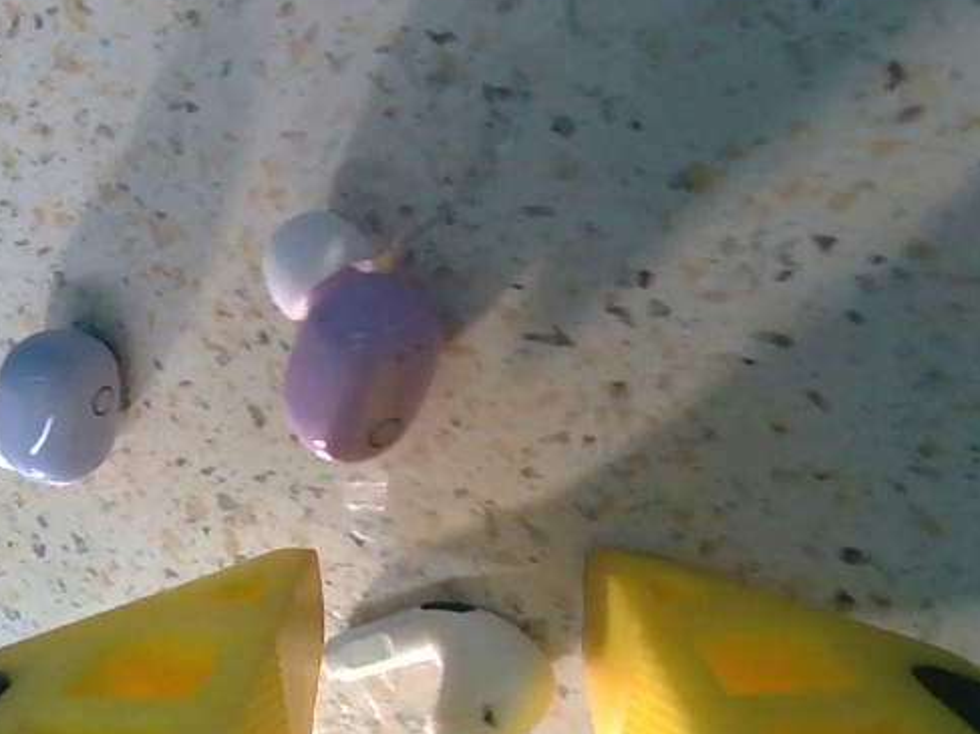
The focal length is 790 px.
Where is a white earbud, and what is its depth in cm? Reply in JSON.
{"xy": [492, 696], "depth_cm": 8.9}
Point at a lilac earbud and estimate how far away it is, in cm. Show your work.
Position in the image: (363, 360)
Edges: (340, 220), (377, 452)
Apparent size = sqrt((377 - 340)**2 + (452 - 220)**2) = 235 px
True size ~ 2.5 cm
Distance = focal length * true size / apparent size = 790 * 2.5 / 235 = 8.4 cm
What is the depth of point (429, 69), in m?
0.083
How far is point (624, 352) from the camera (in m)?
0.083
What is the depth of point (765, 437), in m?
0.080
